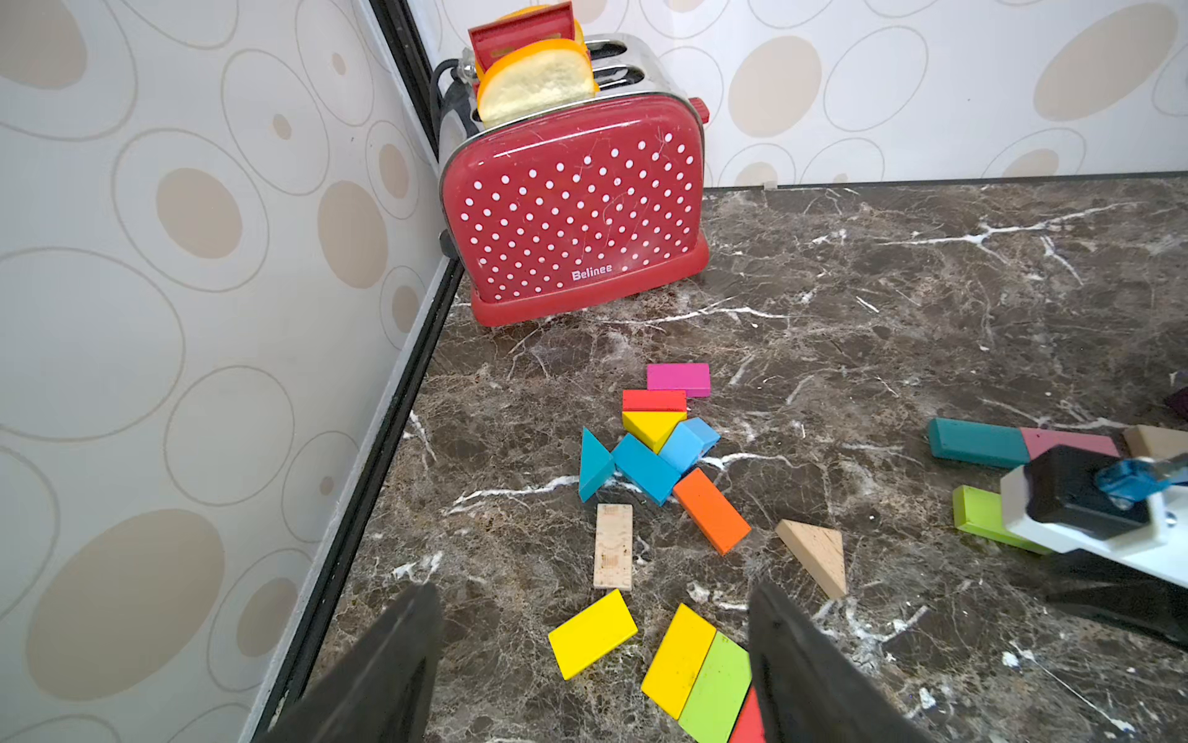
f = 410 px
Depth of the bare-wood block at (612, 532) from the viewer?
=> 33.5 cm
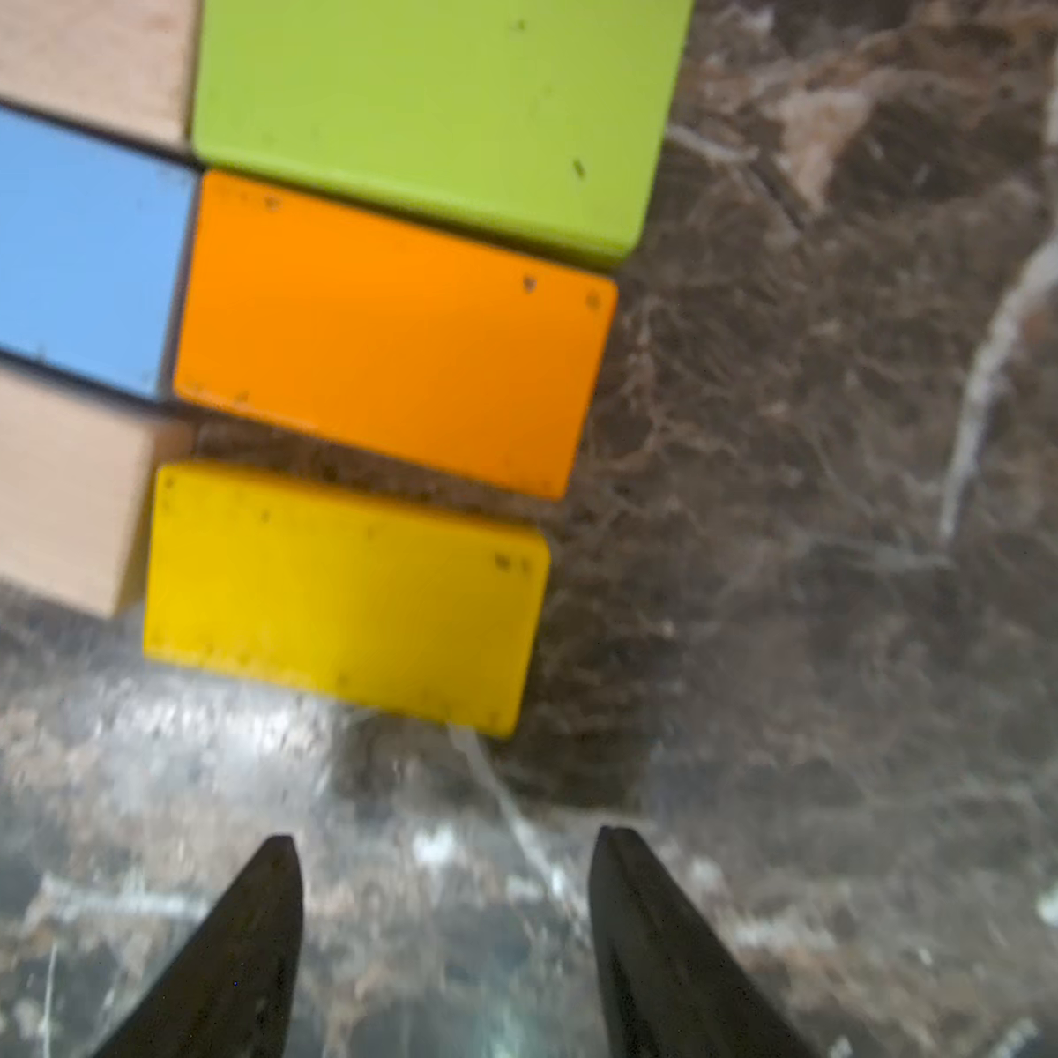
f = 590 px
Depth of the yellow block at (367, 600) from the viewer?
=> 8.9 cm
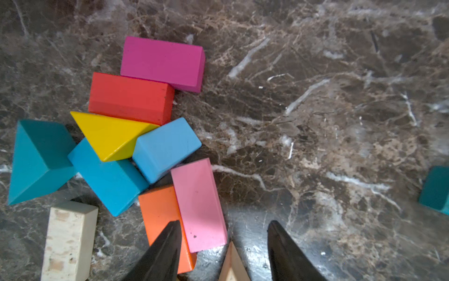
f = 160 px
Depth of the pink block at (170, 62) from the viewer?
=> 11.7 cm
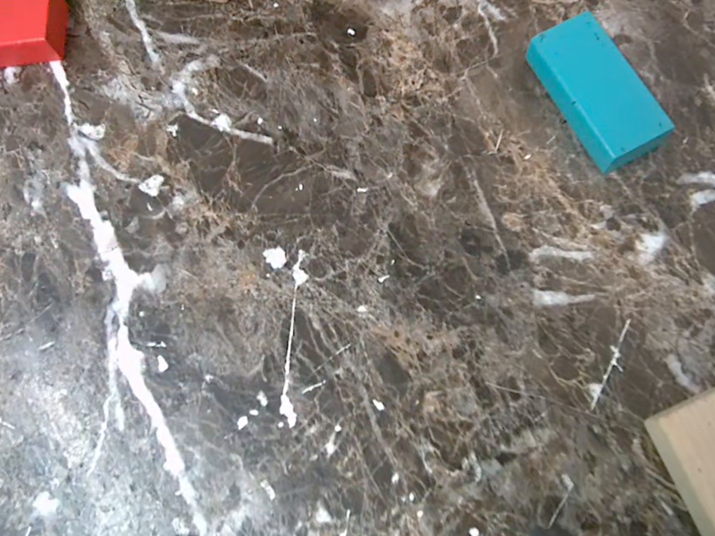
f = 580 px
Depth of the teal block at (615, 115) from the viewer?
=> 23.0 cm
